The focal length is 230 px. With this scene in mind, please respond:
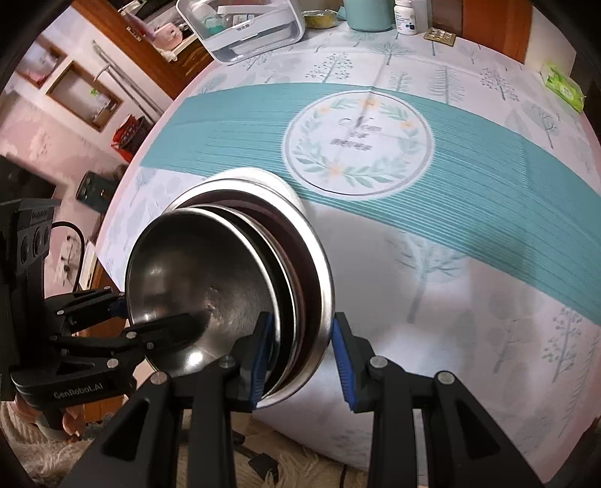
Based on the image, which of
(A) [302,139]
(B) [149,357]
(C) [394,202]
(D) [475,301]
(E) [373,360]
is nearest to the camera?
(E) [373,360]

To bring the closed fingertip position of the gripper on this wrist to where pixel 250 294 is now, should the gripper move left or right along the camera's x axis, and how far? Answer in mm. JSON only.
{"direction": "left", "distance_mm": 31}

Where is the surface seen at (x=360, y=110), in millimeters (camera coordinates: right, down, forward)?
(84, -210, 269)

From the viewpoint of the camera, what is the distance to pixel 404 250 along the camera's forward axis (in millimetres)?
212

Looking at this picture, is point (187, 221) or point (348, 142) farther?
point (348, 142)

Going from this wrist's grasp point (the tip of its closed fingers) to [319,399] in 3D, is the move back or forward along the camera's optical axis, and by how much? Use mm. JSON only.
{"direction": "forward", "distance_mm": 72}

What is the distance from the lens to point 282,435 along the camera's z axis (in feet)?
0.662

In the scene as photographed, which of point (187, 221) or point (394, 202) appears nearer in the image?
point (187, 221)

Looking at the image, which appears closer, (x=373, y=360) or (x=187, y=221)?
(x=373, y=360)

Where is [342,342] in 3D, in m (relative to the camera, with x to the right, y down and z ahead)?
(0.018, 0.036, 0.095)

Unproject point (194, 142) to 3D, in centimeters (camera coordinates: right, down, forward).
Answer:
(-20.3, -22.1, 36.4)

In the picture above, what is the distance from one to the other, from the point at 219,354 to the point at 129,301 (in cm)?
7.5

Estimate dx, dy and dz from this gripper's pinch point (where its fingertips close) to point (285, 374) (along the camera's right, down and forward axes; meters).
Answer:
(-0.009, 0.024, -0.020)

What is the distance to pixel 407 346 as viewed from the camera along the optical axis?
0.190 metres

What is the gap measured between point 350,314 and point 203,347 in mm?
137

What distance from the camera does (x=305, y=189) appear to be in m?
0.262

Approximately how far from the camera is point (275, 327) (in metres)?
0.106

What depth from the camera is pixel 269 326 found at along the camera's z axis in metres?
0.104

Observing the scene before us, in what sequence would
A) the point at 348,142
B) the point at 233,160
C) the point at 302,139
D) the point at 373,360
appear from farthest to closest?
the point at 233,160 > the point at 302,139 > the point at 348,142 > the point at 373,360

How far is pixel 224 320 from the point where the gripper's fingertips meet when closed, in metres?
0.052

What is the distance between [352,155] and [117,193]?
22.89 inches

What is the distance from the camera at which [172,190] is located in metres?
0.347

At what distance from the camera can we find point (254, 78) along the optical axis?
0.371 meters

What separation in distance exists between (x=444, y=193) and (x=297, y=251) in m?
0.195

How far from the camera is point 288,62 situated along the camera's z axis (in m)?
0.355

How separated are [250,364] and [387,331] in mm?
160

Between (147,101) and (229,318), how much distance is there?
171.5cm
